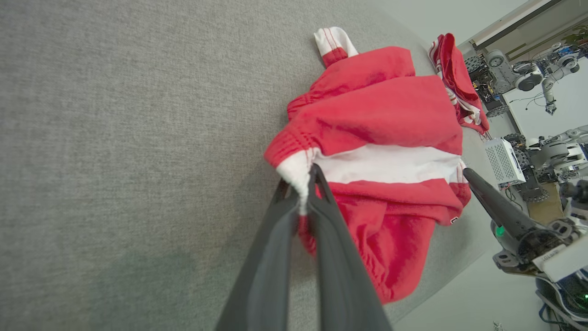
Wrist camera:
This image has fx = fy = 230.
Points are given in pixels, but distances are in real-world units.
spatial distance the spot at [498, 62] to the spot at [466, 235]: 2733 mm
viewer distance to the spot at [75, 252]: 89 mm
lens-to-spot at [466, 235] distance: 318 mm
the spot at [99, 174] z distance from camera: 99 mm
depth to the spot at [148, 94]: 120 mm
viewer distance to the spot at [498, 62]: 2122 mm
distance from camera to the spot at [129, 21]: 125 mm
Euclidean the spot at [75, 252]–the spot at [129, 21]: 125 mm
